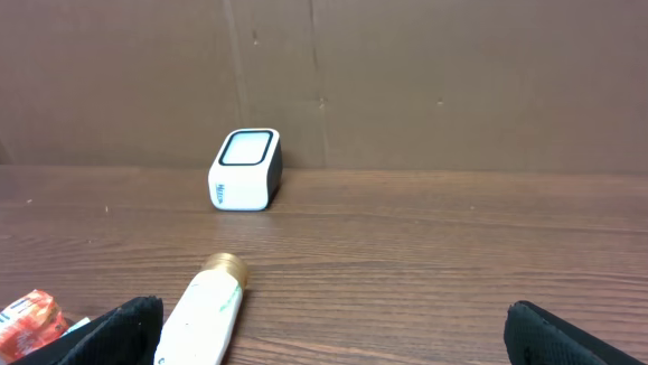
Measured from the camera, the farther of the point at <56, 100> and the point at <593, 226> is the point at <56, 100>.
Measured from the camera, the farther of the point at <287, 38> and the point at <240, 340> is the point at <287, 38>.
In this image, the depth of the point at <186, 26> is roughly 62.4 centimetres.
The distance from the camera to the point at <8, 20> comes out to 71.3 centimetres.
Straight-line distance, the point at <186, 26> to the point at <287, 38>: 18.1 centimetres.
